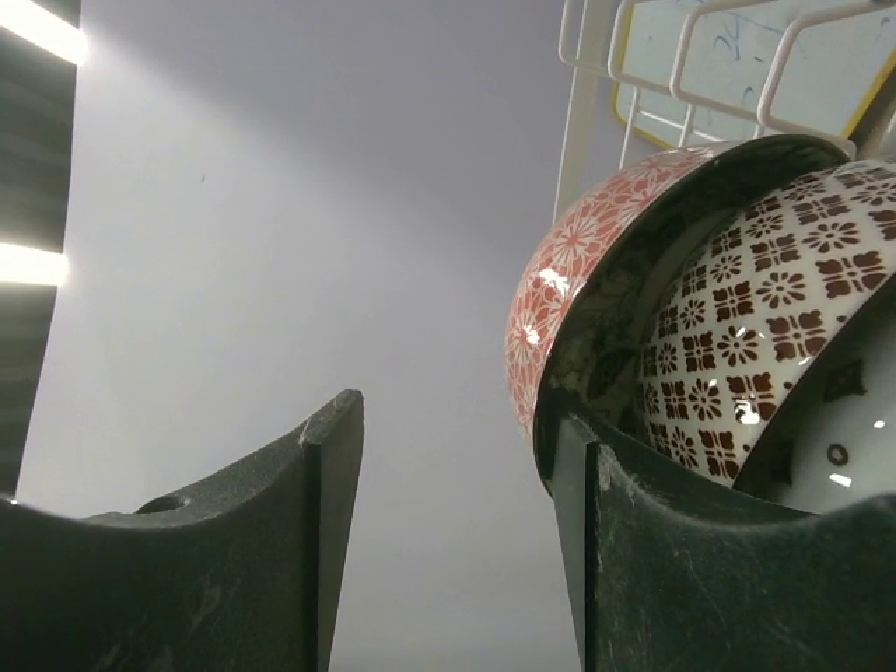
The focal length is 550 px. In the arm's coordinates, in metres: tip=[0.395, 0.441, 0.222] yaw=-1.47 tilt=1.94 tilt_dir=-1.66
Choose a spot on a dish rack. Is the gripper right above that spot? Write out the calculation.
Dish rack: at (592, 27)
Going straight down, the gripper lands at: (524, 421)
Error right in the image ≈ 0.187 m
Error up in the image ≈ -0.056 m, after correcting for the viewing angle (in raw pixels, the point is above the landing spot)
Image right, in the arm's axes = (cos(yaw), sin(yaw)) = (cos(-1.47), sin(-1.47)) = (0.101, -0.995)
Image up, in the arm's axes = (-sin(yaw), cos(yaw)) = (0.995, 0.101)
Move = error right × image right + error up × image up = 0.187 × (0.101, -0.995) + (-0.056) × (0.995, 0.101) = (-0.037, -0.192) m
New position = tip + move = (0.395, 0.441) + (-0.037, -0.192) = (0.358, 0.249) m
Length of the move = √((-0.037)² + (-0.192)²) = 0.196 m
Lined up (within 0.02 m)? 0.196 ≥ 0.02, so no
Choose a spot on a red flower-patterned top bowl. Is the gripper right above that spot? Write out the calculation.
Red flower-patterned top bowl: at (686, 185)
Going straight down, the gripper lands at: (524, 421)
Error right in the image ≈ 0.046 m
Error up in the image ≈ -0.051 m, after correcting for the viewing angle (in raw pixels, the point is above the landing spot)
Image right, in the arm's axes = (cos(yaw), sin(yaw)) = (cos(-1.47), sin(-1.47)) = (0.101, -0.995)
Image up, in the arm's axes = (-sin(yaw), cos(yaw)) = (0.995, 0.101)
Move = error right × image right + error up × image up = 0.046 × (0.101, -0.995) + (-0.051) × (0.995, 0.101) = (-0.046, -0.051) m
New position = tip + move = (0.395, 0.441) + (-0.046, -0.051) = (0.349, 0.390) m
Length of the move = √((-0.046)² + (-0.051)²) = 0.069 m
Lined up (within 0.02 m)? 0.069 ≥ 0.02, so no
